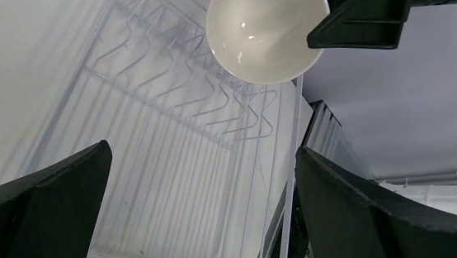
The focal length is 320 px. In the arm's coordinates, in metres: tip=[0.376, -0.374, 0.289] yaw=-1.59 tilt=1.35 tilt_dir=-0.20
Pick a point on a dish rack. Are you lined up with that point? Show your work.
Dish rack: at (202, 140)
Going straight down, the gripper lands at: (49, 204)
Offset right in the picture ≈ 0.200 m
Offset up in the picture ≈ 0.117 m
Picture right, in the arm's axes = (cos(yaw), sin(yaw)) = (cos(-1.59), sin(-1.59)) = (-0.019, -1.000)
Picture up, in the arm's axes = (-sin(yaw), cos(yaw)) = (1.000, -0.019)
Move = offset right × picture right + offset up × picture up = 0.200 × (-0.019, -1.000) + 0.117 × (1.000, -0.019) = (0.113, -0.202) m
New position = tip + move = (0.376, -0.374) + (0.113, -0.202) = (0.489, -0.576) m
Length of the move = √(0.113² + (-0.202)²) = 0.231 m
Lined up (within 0.02 m)? 0.231 ≥ 0.02, so no
